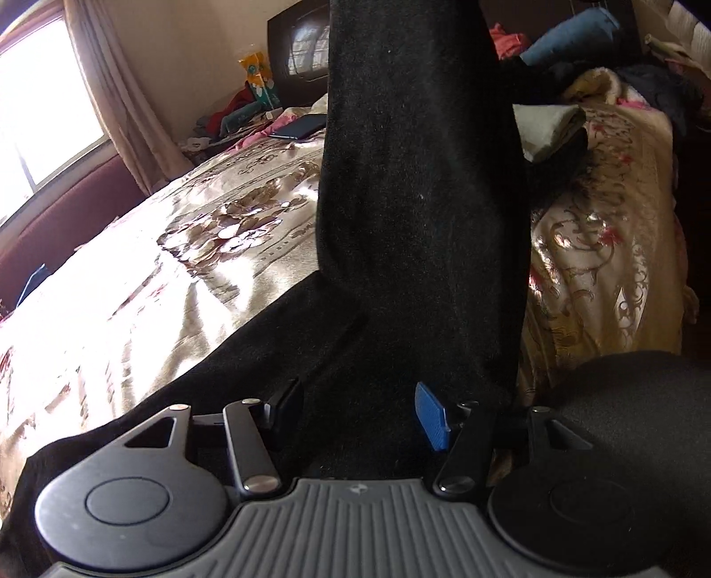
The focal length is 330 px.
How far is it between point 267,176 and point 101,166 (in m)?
1.841

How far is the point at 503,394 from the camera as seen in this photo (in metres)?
0.135

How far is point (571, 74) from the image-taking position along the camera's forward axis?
0.462m

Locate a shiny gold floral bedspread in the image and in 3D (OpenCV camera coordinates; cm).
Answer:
(187, 275), at (-20.1, -4.0, 35.6)

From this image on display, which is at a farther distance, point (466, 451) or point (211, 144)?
point (211, 144)

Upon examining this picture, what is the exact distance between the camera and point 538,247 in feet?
0.836

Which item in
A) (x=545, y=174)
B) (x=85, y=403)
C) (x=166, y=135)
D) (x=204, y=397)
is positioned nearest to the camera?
(x=204, y=397)

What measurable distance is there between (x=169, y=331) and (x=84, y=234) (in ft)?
6.504

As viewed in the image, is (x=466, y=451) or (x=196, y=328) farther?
(x=196, y=328)

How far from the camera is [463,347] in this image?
0.152 meters

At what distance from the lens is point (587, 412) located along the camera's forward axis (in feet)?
0.410

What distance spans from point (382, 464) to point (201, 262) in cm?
33.5

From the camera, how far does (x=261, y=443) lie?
0.077 metres

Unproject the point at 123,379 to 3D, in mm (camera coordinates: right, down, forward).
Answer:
(-224, 66, 254)

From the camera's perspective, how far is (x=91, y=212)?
150.2 cm

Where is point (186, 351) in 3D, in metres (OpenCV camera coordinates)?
(-0.147, 0.036, 0.257)

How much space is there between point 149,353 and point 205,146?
191.7cm

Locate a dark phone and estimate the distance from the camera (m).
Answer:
[301, 127], 0.928 m

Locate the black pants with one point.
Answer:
[422,199]

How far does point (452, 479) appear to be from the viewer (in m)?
0.062
